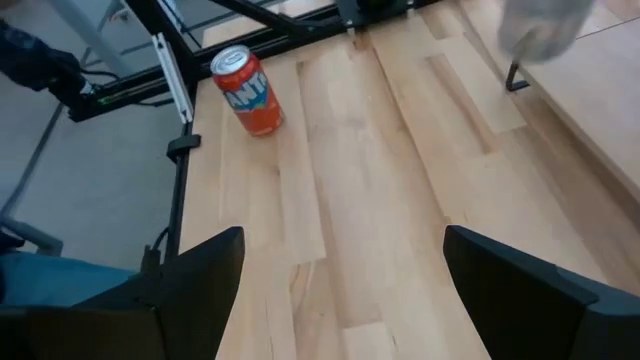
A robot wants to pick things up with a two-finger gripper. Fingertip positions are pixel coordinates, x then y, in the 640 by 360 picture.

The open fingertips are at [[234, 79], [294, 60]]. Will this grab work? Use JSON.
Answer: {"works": false, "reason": "finger_hits_object"}

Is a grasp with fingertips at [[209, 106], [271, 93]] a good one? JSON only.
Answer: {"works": false, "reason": "slips"}

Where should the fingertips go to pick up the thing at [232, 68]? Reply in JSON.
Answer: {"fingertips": [[214, 94], [268, 64]]}

